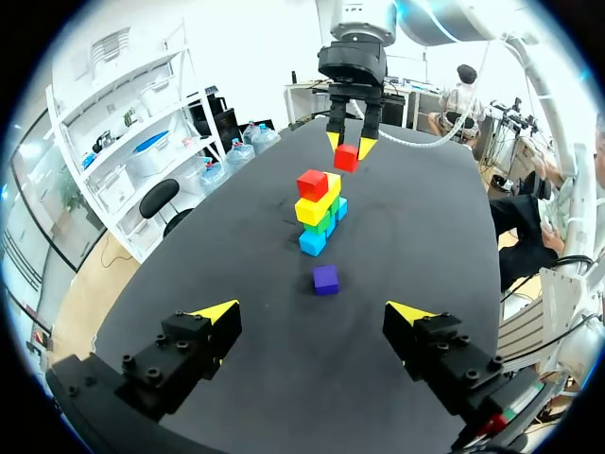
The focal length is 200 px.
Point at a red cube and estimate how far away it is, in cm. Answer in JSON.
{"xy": [312, 183], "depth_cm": 24.6}
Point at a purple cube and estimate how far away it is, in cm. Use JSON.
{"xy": [324, 274], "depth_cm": 26.0}
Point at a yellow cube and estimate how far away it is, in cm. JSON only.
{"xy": [309, 212], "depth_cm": 26.3}
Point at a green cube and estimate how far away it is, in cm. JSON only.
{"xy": [318, 229], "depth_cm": 29.0}
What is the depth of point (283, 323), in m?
0.25
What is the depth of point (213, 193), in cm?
47.6
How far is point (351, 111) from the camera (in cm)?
276.1
